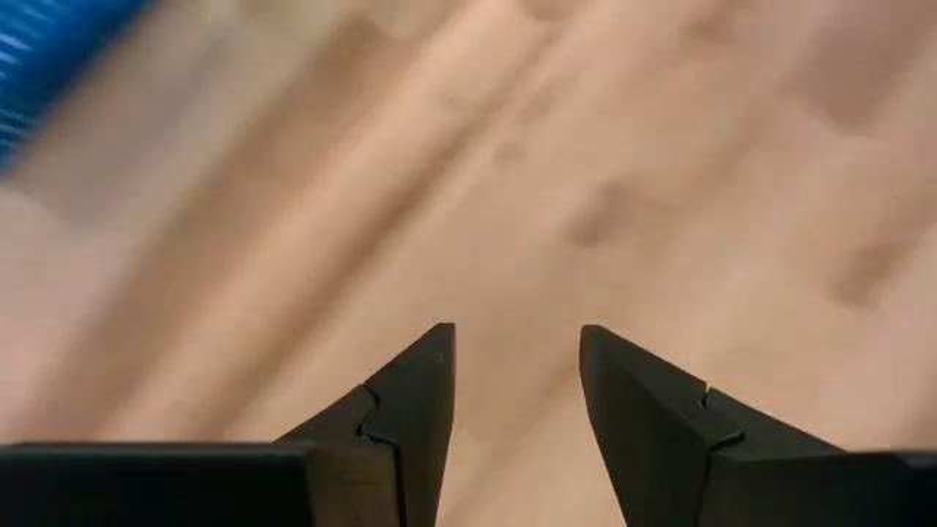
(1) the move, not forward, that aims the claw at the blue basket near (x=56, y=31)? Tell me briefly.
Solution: 17.2 cm left and 7.9 cm up.
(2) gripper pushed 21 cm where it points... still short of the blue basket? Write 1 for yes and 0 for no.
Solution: 0
